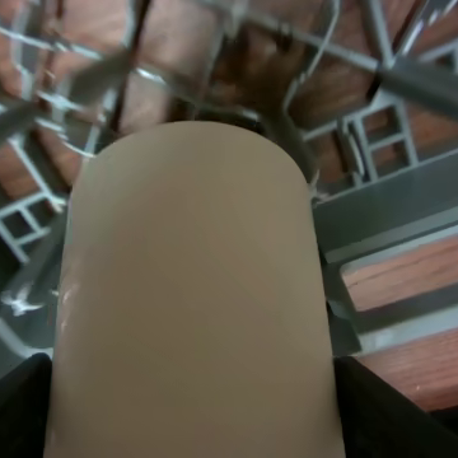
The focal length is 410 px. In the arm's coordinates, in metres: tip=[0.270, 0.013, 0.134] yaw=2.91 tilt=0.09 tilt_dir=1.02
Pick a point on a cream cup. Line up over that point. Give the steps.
Cream cup: at (188, 293)
Where the gripper would land: (199, 171)
Offset right in the image: about 0.000 m
Offset up in the image: about 0.028 m (as if seen from straight overhead; perspective puts the point's pixel below the landing spot)
Image right, in the arm's axes = (cos(yaw), sin(yaw)) = (cos(2.91), sin(2.91)) = (-0.973, 0.230)
Image up, in the arm's axes = (-sin(yaw), cos(yaw)) = (-0.230, -0.973)
Move = offset right * image right + offset up * image up = 0.000 * (-0.973, 0.230) + 0.028 * (-0.230, -0.973) = (-0.006, -0.027) m
New position = tip + move = (0.270, 0.013) + (-0.006, -0.027) = (0.264, -0.014) m
Length of the move = sqrt((-0.006)^2 + (-0.027)^2) = 0.028 m
Lined up to begin with (within 0.02 m)? 0.028 >= 0.02, so no
